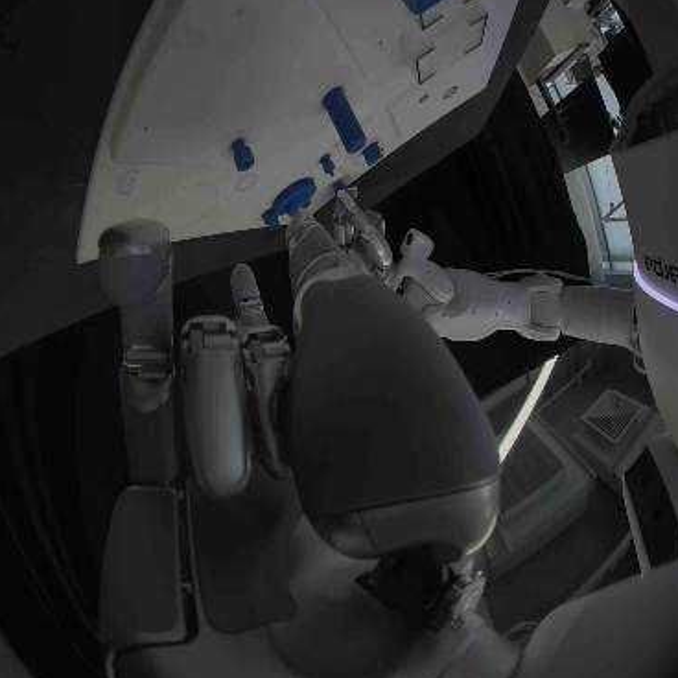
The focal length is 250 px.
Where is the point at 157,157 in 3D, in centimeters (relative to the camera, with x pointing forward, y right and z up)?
(9.3, -9.6, 7.6)

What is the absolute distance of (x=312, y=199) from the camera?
0.374 metres

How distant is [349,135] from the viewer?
138 millimetres

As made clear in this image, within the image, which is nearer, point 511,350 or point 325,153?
point 325,153

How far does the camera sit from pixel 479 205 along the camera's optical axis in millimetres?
1321

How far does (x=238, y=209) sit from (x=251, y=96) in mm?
159

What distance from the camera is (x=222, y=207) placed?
8.58 inches

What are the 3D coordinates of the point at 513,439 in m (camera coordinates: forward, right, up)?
(1.394, 1.149, -0.552)

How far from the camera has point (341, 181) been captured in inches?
13.74

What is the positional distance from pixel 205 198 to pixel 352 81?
0.146 meters

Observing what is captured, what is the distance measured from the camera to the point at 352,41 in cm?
11.2

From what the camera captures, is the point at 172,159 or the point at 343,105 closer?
the point at 172,159

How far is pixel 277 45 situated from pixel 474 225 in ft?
5.275

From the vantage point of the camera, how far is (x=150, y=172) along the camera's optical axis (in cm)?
11.2

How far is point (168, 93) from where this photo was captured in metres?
0.066

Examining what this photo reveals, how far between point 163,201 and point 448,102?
1.143 ft

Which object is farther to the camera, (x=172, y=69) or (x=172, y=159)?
(x=172, y=159)

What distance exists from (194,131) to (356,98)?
12.3cm

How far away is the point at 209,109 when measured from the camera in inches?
3.54

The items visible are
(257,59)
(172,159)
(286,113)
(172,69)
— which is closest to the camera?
(172,69)

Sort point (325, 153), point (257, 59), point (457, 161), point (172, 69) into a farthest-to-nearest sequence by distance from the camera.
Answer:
point (457, 161)
point (325, 153)
point (257, 59)
point (172, 69)

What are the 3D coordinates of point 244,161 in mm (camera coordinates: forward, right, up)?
(128, -57, 87)

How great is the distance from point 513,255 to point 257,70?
172.2 centimetres
